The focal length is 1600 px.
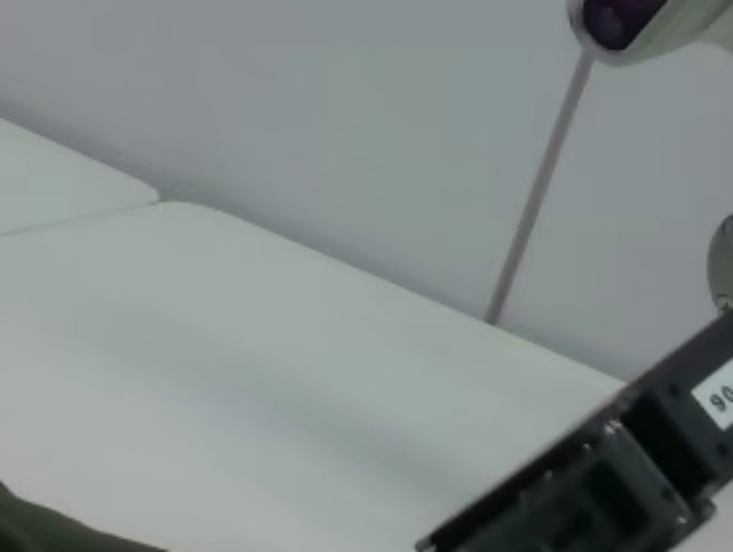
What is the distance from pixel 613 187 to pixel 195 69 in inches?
9.12

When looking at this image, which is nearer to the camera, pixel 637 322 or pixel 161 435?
pixel 161 435

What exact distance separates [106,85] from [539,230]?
25.4 centimetres

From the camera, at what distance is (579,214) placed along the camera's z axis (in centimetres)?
80.5

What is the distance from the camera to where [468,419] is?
25.94 inches

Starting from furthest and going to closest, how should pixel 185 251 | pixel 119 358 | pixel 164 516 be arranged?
pixel 185 251 → pixel 119 358 → pixel 164 516

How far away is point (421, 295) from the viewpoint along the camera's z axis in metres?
0.833

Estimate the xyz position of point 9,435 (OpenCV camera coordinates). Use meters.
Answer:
(-0.113, 0.051, 0.505)

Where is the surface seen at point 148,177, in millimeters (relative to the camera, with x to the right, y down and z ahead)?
(-120, -54, 873)

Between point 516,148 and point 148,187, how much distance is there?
0.194 m

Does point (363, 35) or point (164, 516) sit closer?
point (164, 516)

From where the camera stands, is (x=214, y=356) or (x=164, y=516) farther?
(x=214, y=356)

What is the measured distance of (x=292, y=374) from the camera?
643 mm

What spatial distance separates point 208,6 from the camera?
0.852 metres

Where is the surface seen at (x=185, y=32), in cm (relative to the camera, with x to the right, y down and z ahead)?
(-9.8, -13.2, 85.9)

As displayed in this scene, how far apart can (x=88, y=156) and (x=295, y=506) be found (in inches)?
16.20

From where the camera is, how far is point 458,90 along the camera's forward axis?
2.676ft

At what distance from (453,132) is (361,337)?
5.98 inches

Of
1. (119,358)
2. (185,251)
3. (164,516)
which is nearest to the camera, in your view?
(164,516)

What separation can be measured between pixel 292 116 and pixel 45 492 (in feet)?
1.324

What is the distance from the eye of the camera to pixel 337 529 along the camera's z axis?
520 millimetres

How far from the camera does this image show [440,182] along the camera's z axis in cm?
82.6

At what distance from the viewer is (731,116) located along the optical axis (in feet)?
2.542
